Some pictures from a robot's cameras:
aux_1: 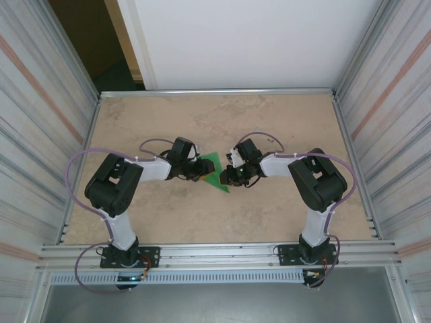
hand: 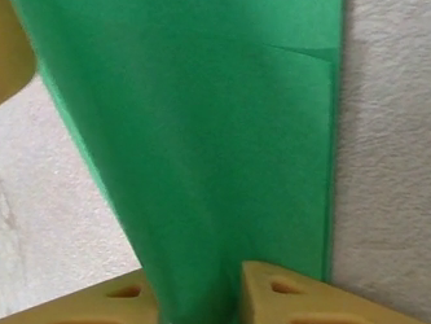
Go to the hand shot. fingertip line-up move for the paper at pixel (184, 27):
Left: 0.4 cm; up: 4.7 cm
